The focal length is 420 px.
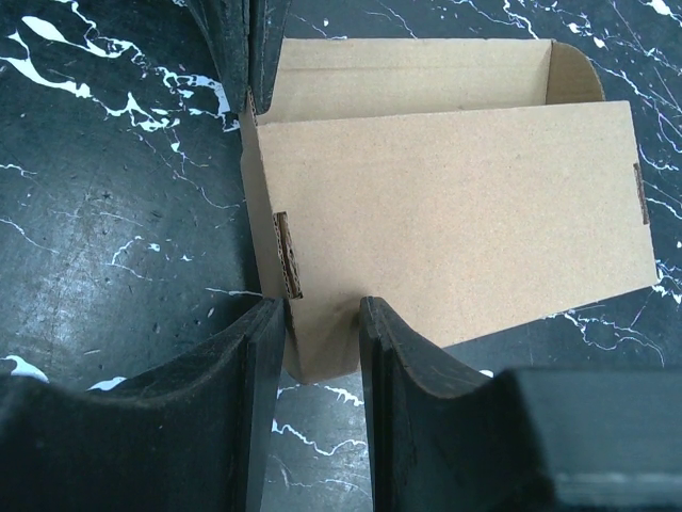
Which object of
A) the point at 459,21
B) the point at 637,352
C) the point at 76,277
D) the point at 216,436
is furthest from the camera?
the point at 637,352

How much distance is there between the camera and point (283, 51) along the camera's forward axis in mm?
188

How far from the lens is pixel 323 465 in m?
0.196

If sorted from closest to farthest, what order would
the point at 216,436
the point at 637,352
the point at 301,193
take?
1. the point at 216,436
2. the point at 301,193
3. the point at 637,352

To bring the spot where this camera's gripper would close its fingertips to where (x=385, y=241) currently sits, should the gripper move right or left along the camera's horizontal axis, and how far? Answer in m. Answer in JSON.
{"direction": "right", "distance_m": 0.024}

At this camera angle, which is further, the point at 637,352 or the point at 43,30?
the point at 637,352

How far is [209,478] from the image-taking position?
0.069 metres

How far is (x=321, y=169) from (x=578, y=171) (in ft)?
0.392

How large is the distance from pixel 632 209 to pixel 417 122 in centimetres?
11.7

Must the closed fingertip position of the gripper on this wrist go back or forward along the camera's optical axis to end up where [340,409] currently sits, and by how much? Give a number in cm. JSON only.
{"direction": "forward", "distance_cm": 5.1}

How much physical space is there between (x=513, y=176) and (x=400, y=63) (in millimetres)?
79

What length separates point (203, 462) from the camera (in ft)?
0.212

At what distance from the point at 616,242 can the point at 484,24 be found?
14.3cm

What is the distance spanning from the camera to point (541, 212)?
0.180 m

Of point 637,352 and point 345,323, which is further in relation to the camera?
point 637,352

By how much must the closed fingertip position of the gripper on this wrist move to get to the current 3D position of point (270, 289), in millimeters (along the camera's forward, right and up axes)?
(21, -21, 5)

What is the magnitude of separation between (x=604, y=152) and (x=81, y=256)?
0.232 metres

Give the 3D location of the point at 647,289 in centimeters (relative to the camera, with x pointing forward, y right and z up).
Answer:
(27.3, 20.1, -2.0)

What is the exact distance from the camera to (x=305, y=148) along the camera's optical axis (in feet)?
0.479

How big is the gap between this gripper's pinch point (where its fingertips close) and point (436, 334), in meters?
0.048

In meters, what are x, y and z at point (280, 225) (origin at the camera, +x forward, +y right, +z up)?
(0.142, -0.021, 0.012)

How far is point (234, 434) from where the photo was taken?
0.275 ft

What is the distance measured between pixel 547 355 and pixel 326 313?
162mm

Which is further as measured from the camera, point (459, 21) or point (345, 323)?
point (459, 21)

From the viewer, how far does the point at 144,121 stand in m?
0.177

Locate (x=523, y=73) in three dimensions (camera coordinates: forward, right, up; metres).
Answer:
(0.230, 0.101, 0.104)

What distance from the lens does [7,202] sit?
0.160 meters
